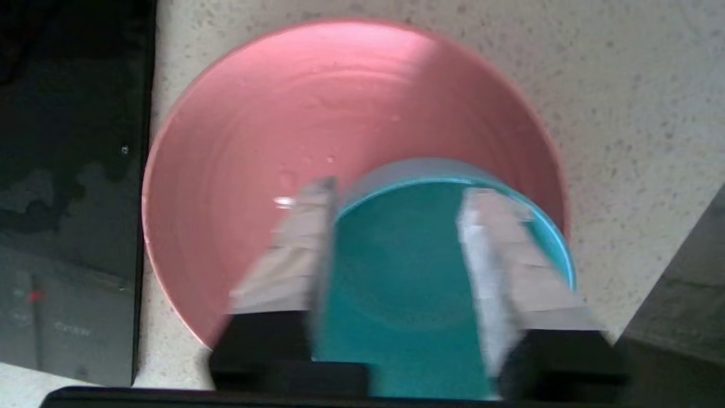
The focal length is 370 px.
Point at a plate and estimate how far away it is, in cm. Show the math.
Position in the image: (283, 114)
Edges: (144, 220), (521, 102)
Apparent size = sqrt((521 - 144)^2 + (220 - 102)^2) = 395 px
True size ≈ 17.8 cm
Distance from the camera = focal length * true size / apparent size = 370 * 17.8 / 395 = 16.7 cm
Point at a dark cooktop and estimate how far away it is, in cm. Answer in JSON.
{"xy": [68, 199], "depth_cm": 19.7}
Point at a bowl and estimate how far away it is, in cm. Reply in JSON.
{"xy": [396, 272], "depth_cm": 19.9}
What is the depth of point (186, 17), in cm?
16.5
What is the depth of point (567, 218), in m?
0.174
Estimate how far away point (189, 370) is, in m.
0.246
